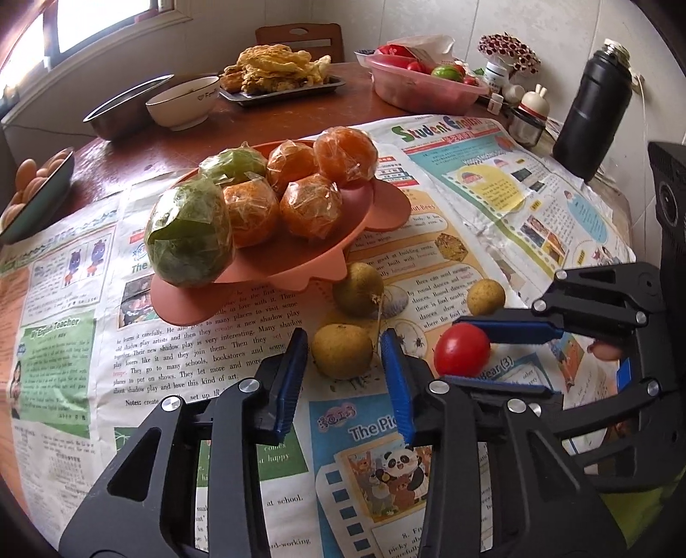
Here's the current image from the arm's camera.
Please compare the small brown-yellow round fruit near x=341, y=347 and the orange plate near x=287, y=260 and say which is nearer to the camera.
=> the small brown-yellow round fruit
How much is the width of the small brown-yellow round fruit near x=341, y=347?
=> 2.7 cm
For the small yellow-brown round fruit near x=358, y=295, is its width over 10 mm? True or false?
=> true
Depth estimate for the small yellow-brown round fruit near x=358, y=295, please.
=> 12.5 cm
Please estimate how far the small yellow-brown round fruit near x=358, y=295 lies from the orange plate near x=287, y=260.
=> 5.1 cm
